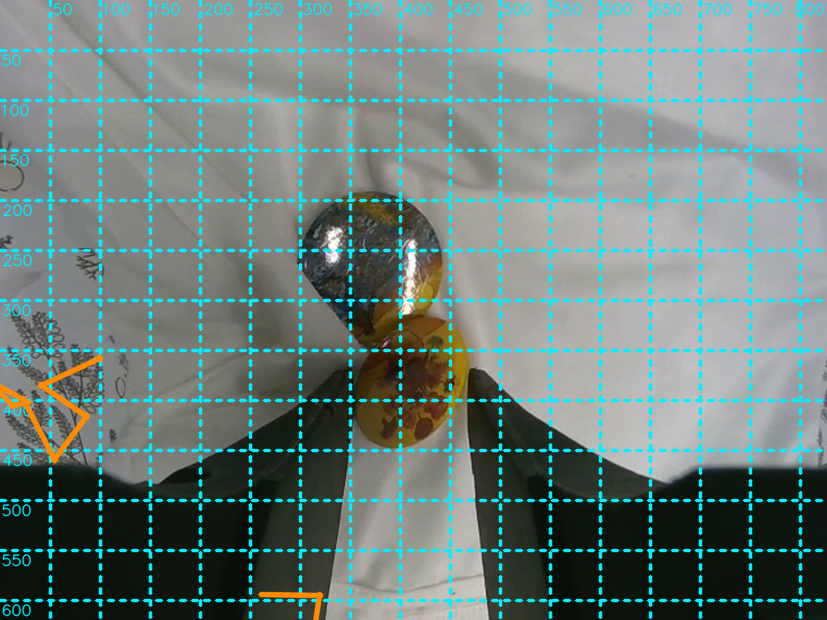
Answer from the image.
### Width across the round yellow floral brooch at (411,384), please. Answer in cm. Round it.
4

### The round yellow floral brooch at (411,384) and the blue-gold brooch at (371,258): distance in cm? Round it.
4

